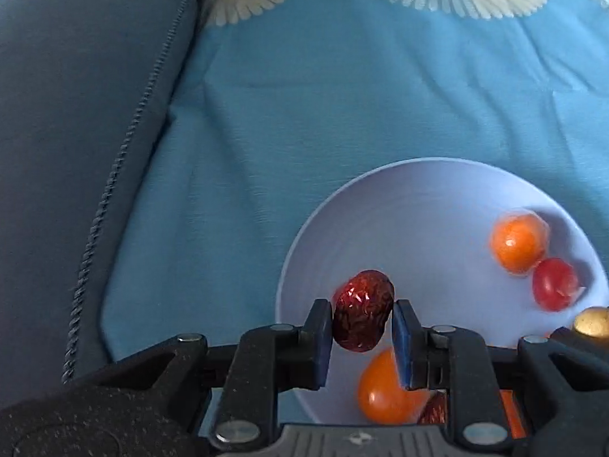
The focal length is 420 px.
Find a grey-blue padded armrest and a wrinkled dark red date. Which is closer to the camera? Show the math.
Grey-blue padded armrest: at (36, 141), depth ≈ 18.1 cm
Wrinkled dark red date: at (361, 308), depth ≈ 14.2 cm
Compare the depths: 14.2 < 18.1
Closer to the camera: wrinkled dark red date
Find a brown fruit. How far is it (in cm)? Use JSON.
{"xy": [596, 327], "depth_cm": 16.2}
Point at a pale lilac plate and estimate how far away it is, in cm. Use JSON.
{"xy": [432, 192], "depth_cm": 27.1}
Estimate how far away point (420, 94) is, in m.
0.343
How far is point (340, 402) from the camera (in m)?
0.202
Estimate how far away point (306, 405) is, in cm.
19.0
